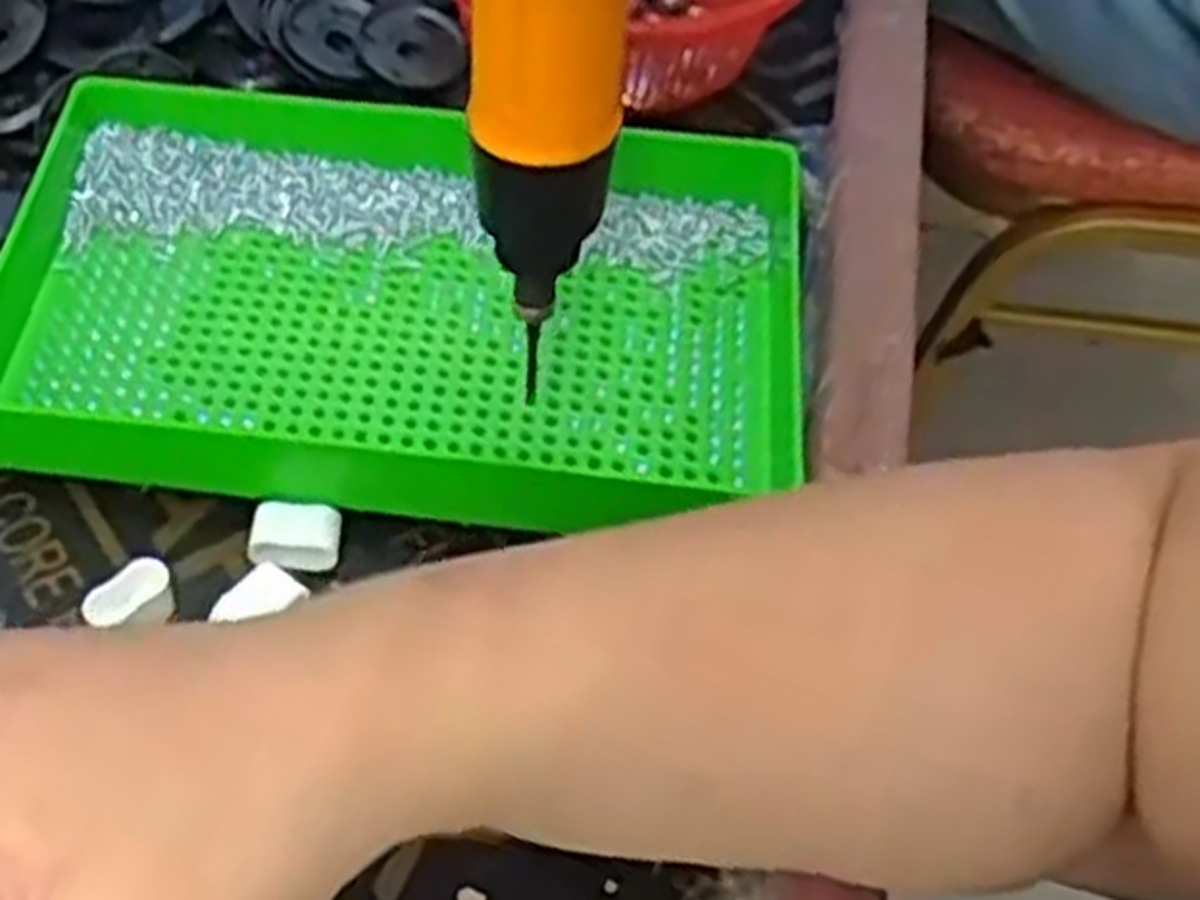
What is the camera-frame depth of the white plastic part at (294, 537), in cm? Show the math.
Edges: (248, 537), (341, 537)
Physical span across the line of sight: about 2.7 cm
Span in the image = 341 - 248 = 93 px
Focal length: about 1440 px
Depth = focal length * physical span / span in the image = 1440 * 2.7 / 93 = 41.8 cm
